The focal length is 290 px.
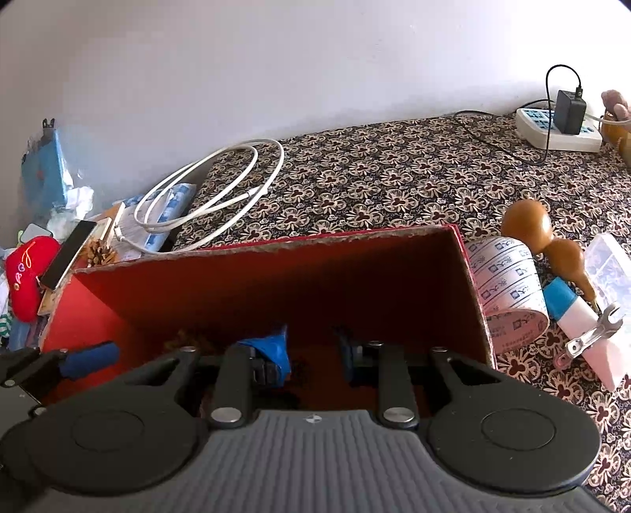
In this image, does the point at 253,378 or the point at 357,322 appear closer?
the point at 253,378

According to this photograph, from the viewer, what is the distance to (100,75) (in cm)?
38.6

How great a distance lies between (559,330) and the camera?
0.618 feet

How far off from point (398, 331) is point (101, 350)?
21.8 cm

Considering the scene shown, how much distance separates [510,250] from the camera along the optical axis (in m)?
0.168

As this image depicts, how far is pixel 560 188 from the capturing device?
11.22 inches

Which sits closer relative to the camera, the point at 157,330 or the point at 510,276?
the point at 510,276

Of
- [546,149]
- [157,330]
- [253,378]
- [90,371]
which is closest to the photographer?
[253,378]

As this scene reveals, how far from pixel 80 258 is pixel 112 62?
38.1 centimetres

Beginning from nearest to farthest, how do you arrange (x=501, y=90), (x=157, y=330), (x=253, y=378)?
(x=253, y=378)
(x=157, y=330)
(x=501, y=90)

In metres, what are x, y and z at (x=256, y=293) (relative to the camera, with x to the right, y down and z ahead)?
(-0.037, 0.023, 0.184)

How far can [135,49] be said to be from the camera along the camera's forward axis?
36.2 cm

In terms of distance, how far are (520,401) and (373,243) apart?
10.2 centimetres

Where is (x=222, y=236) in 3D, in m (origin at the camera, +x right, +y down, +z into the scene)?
(-0.119, -0.027, 0.367)

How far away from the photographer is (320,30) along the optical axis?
363mm

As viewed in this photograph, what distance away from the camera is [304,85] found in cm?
44.1

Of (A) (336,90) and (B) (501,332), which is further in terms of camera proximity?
(A) (336,90)

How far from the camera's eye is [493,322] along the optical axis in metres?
0.212

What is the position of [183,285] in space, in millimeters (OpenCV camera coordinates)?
(-88, 19, 184)

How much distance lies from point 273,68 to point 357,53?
0.142 m

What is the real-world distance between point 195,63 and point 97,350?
47.9 cm

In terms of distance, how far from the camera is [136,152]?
1.749ft

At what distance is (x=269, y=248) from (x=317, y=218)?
201 millimetres
